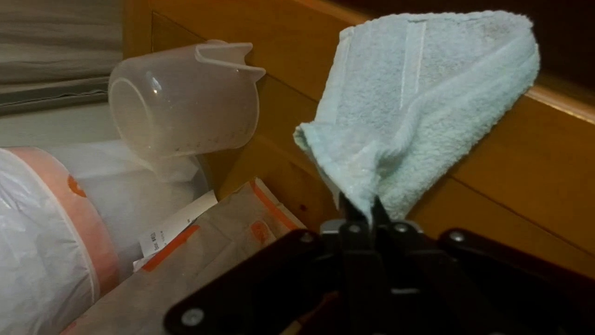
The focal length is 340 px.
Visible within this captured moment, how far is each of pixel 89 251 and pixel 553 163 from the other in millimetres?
433

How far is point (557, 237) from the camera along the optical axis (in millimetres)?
261

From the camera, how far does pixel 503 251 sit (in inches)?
4.38

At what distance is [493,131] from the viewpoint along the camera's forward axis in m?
0.27

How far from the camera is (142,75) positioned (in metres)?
0.33

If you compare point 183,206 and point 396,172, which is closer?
point 396,172

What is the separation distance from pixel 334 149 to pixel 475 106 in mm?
75

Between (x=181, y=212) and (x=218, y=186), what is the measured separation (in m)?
0.07

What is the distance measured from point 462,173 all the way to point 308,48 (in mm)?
184

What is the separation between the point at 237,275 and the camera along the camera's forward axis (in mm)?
100

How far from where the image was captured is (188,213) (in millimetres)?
457

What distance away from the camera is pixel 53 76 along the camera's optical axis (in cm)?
88.7

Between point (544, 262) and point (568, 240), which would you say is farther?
point (568, 240)

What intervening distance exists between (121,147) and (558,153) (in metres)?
0.46

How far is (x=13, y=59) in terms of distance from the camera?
0.80 meters

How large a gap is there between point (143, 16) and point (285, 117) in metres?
0.28

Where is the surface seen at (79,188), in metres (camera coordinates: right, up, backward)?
(-0.240, -0.020, -0.372)

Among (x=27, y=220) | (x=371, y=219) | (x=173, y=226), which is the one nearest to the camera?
(x=371, y=219)

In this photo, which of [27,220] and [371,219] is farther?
[27,220]

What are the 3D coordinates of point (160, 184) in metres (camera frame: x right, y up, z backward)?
(-0.181, -0.019, -0.446)

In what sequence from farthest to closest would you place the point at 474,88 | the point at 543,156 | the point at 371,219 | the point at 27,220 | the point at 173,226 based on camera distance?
the point at 173,226 > the point at 27,220 > the point at 543,156 > the point at 474,88 > the point at 371,219

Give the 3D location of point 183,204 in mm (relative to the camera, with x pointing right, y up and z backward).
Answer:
(-157, -47, -464)

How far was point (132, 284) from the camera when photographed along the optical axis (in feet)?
0.95
